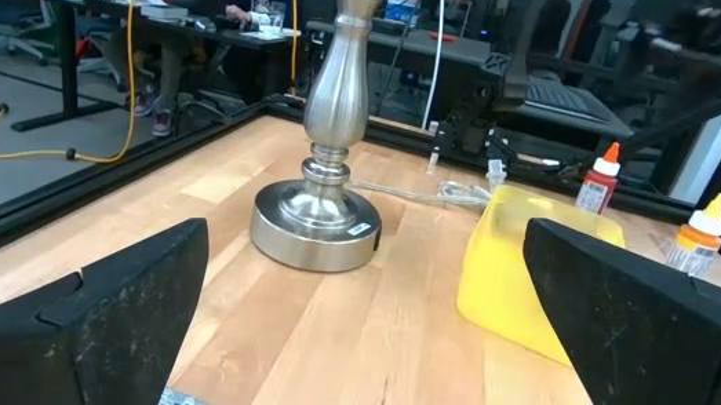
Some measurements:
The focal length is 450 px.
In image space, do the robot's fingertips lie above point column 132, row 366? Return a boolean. True
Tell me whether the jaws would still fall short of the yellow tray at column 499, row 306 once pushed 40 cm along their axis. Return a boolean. False
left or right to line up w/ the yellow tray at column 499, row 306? Right
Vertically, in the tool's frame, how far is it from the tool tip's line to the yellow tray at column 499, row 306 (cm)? Down 17.9 cm
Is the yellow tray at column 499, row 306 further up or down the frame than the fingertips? Down
